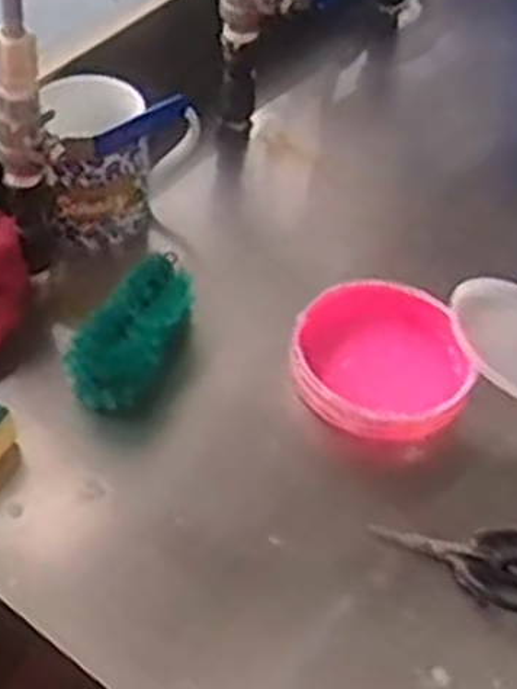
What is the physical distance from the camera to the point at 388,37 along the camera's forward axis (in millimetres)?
1099

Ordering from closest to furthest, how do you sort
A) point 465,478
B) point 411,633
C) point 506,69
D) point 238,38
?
point 411,633 → point 465,478 → point 238,38 → point 506,69

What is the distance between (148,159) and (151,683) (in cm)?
38.7

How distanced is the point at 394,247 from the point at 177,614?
41.7 centimetres

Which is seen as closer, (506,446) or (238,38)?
(506,446)

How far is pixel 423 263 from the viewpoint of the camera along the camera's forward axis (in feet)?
3.12

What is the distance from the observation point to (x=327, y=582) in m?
0.67

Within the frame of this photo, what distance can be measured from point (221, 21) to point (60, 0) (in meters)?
0.20

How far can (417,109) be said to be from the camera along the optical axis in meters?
1.11

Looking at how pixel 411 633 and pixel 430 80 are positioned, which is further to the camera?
pixel 430 80

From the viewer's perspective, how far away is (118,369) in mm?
729

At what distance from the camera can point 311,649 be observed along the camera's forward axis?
64.0 centimetres

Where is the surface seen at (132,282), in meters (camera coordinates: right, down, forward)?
(-0.087, -0.043, 0.777)

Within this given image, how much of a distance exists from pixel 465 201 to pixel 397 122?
0.24 metres

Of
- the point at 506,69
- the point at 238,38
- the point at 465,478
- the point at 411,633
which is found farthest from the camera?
the point at 506,69

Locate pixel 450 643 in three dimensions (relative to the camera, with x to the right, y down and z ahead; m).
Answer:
(0.107, 0.168, 0.656)

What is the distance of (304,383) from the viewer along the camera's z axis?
75.3cm

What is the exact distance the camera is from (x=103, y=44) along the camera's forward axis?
88.5 cm

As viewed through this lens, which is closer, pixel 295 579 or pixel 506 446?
pixel 295 579

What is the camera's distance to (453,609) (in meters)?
0.67

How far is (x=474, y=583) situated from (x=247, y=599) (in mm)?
133

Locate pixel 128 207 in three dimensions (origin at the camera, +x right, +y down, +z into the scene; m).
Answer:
(-0.097, -0.102, 0.830)

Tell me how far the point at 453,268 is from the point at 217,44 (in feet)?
0.87
